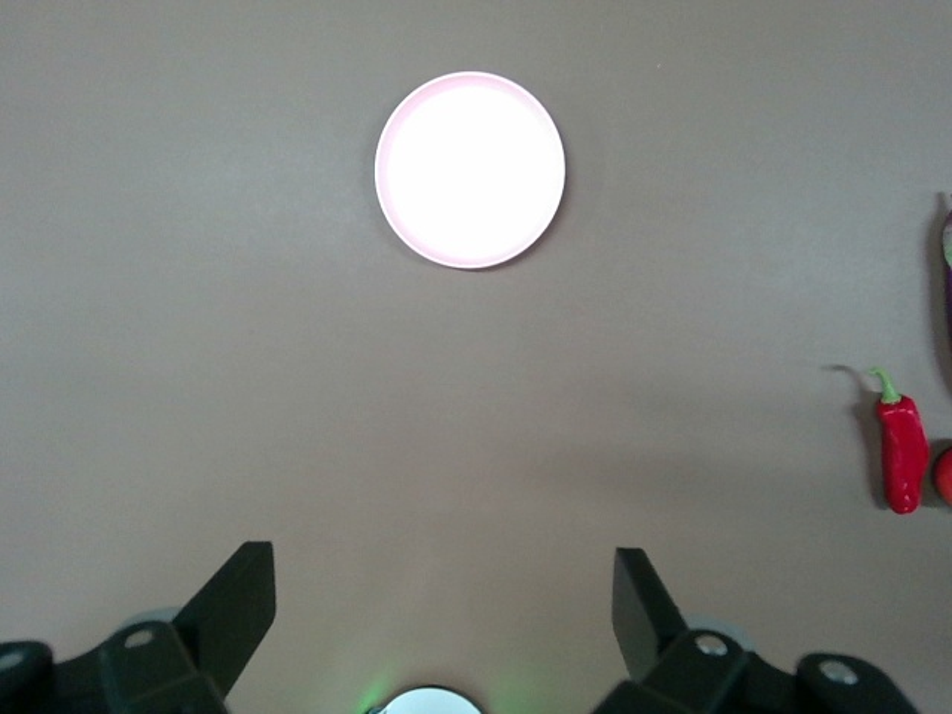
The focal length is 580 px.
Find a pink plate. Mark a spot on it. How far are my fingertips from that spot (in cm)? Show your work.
Where the fingertips would meet: at (444, 581), depth ≈ 16.4 cm
Pink plate: at (472, 170), depth ≈ 61.3 cm
Ahead = object depth - fingertip depth = 61.3 - 16.4 = 44.9 cm
Right of the fingertips ≈ 0.1 cm
Down from the fingertips ≈ -26.8 cm
Total distance = √(ahead² + right² + down²) = √(44.9² + 0.1² + (-26.8)²) = 52.3 cm
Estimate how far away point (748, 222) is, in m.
0.614
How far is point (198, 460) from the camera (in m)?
0.685
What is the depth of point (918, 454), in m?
0.603
